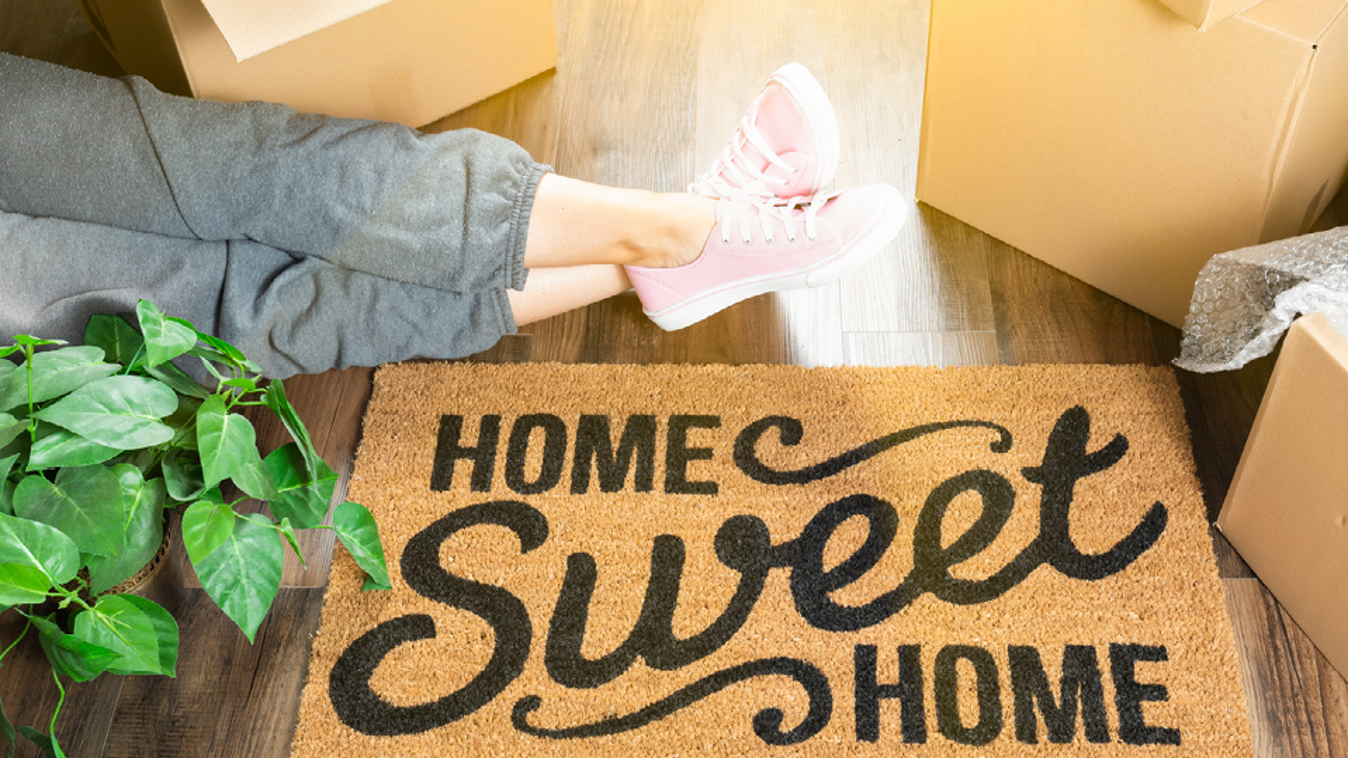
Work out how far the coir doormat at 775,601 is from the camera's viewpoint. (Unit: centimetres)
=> 117.8 centimetres
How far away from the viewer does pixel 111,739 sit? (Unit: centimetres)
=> 112.2 centimetres
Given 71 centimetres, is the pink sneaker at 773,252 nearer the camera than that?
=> Nope
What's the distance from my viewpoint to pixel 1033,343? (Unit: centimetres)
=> 135.4 centimetres
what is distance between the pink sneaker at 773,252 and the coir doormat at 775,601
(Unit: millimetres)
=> 311 millimetres
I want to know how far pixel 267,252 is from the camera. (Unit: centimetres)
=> 120.1 centimetres
